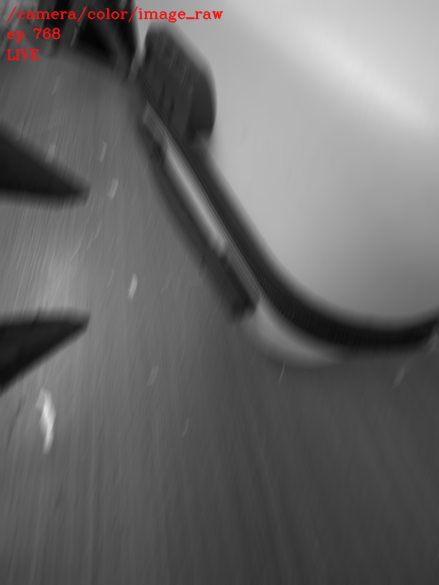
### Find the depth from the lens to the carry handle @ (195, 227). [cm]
Approximately 17.3 centimeters

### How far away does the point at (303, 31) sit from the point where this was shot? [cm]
Approximately 6.5 centimeters

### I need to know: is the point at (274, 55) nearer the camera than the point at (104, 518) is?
Yep

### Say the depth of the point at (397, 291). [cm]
Approximately 7.9 centimeters

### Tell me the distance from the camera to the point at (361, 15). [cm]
Approximately 5.8 centimeters

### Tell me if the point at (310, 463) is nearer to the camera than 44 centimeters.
Yep

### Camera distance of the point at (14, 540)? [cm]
Approximately 16.1 centimeters

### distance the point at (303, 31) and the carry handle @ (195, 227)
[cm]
Approximately 12.0 centimeters

